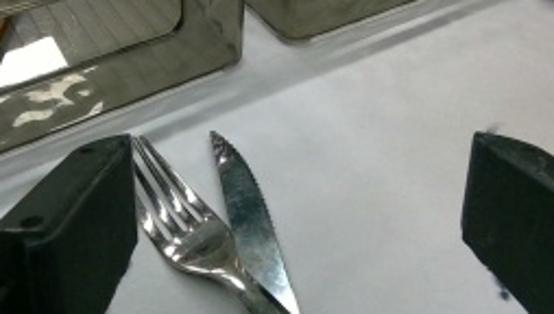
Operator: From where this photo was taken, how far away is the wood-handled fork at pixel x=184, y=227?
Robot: 6.7 in
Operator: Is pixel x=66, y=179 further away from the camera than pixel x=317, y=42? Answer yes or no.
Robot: no
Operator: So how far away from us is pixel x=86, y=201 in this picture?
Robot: 2.9 in
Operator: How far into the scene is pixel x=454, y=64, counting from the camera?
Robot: 9.8 in
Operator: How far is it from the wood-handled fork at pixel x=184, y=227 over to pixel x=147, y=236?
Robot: 0.5 in
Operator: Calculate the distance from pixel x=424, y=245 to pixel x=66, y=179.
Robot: 5.3 in
